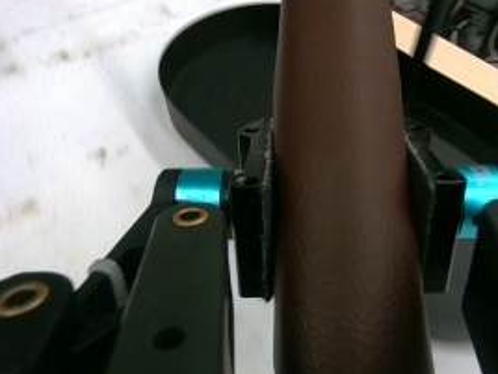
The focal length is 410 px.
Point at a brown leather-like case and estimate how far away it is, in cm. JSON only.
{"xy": [352, 348], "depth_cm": 7.5}
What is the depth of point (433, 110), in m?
0.28
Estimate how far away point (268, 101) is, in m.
0.29
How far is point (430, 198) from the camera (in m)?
0.08
